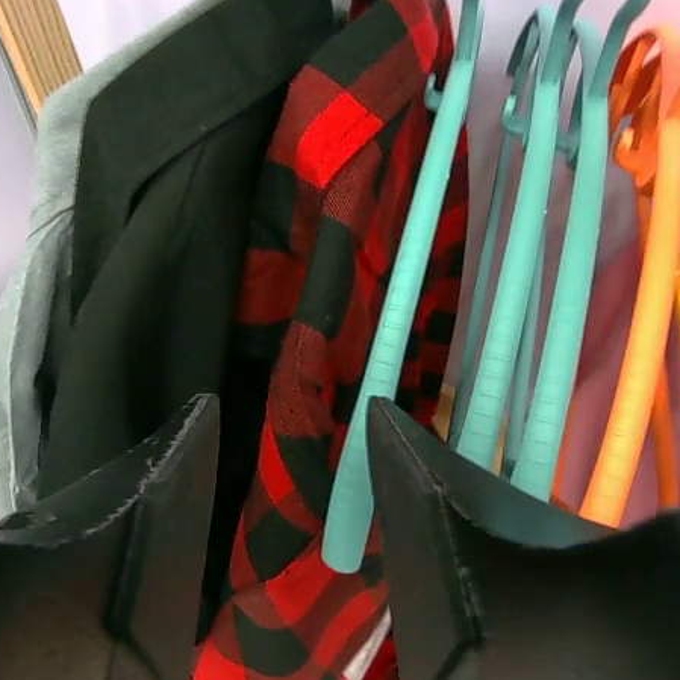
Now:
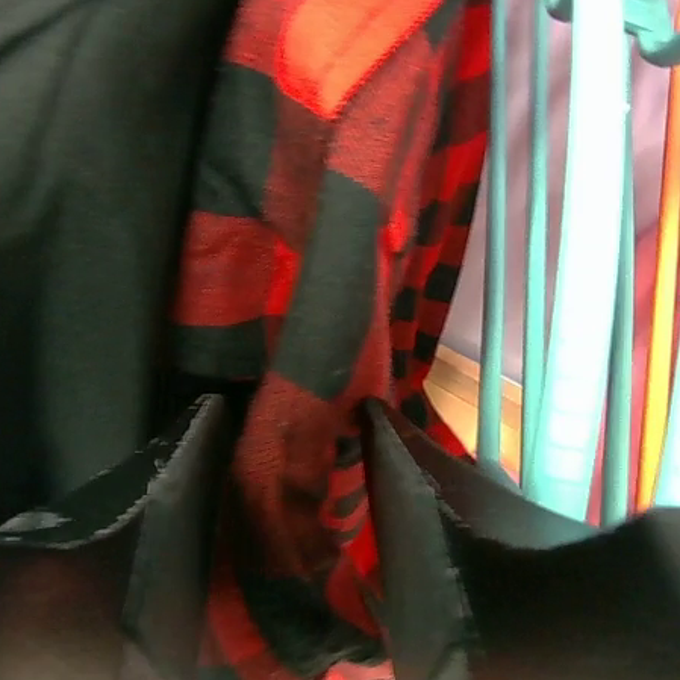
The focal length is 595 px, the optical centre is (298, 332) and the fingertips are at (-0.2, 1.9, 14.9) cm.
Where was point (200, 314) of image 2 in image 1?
[252, 315]
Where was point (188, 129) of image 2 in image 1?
[247, 200]
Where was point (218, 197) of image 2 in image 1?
[263, 239]
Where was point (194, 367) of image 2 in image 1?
[248, 352]
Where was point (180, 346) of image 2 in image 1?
[241, 337]
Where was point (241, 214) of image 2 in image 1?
[276, 249]
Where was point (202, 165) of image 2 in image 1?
[252, 220]
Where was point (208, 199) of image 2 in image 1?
[257, 241]
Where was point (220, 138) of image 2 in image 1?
[263, 204]
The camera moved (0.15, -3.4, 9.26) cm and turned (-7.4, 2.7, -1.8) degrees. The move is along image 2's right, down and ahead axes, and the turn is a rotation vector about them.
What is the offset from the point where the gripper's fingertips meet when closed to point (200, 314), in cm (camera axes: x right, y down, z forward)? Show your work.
Match in image 1: (252, 315)
Lens distortion: small
Corrected for the turn = (252, 315) rotated by (7.4, -2.7, 1.8) degrees = (225, 235)
Parallax in y = 235 − 314 = -79 px
Pixels from centre = 235 − 332 = -97 px
Depth = (focal length × move down − pixels from centre × move ahead) ÷ parallax = (595 × (-3.4) − (-97) × 9.26) ÷ (-79) = (-2023 − (-898.22)) ÷ (-79) = -1124.78 ÷ (-79) = 14.2 cm
Right of the camera = (x − centre x) × depth ÷ focal length = (200 − 298) × 14.2 ÷ 595 = -2.3 cm
Down from the camera = (y − centre y) × depth ÷ focal length = (314 − 332) × 14.2 ÷ 595 = -0.4 cm
From the fingertips = (right, down, depth) − fingertips = (-2.3, -0.4, 14.2) − (-0.2, 1.9, 14.9) = (-2.1, -2.3, -0.7) cm
Would closing now pinch that exact spot? no
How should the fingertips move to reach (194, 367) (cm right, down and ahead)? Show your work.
Match in image 1: (248, 352)
Lens distortion: small
Corrected for the turn = (248, 352) rotated by (7.4, -2.7, 1.8) degrees = (220, 273)
Parallax in y = 273 − 367 = -94 px
Pixels from centre = 273 − 332 = -59 px
Depth = (focal length × move down − pixels from centre × move ahead) ÷ parallax = (595 × (-3.4) − (-59) × 9.26) ÷ (-94) = (-2023 − (-546.34)) ÷ (-94) = -1476.66 ÷ (-94) = 15.7 cm
Right of the camera = (x − centre x) × depth ÷ focal length = (194 − 298) × 15.7 ÷ 595 = -2.7 cm
Down from the camera = (y − centre y) × depth ÷ focal length = (367 − 332) × 15.7 ÷ 595 = 0.9 cm
From the fingertips = (right, down, depth) − fingertips = (-2.7, 0.9, 15.7) − (-0.2, 1.9, 14.9) = (-2.5, -1.0, 0.8) cm
Would closing now pinch that exact spot? maybe
